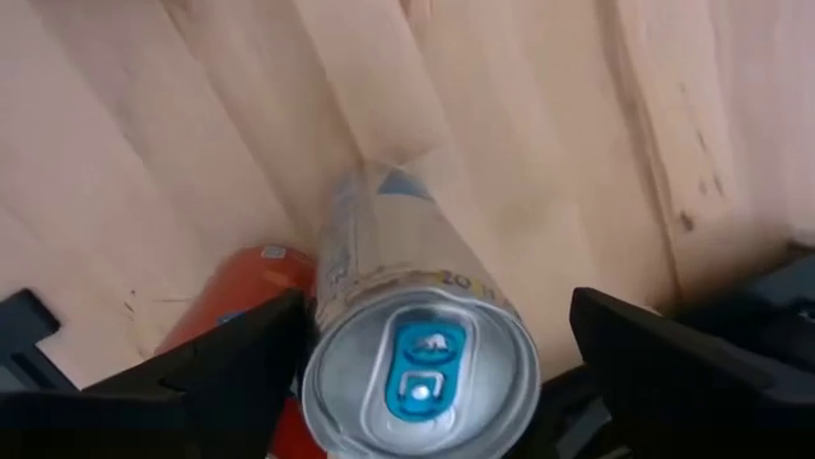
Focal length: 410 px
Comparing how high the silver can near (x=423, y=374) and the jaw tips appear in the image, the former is lower.
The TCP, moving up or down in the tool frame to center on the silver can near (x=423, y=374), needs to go 0.5 cm down.
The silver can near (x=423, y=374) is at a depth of 9.0 cm.
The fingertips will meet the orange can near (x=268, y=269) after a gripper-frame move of 7.2 cm to the left, 2.4 cm down and 7.1 cm forward.
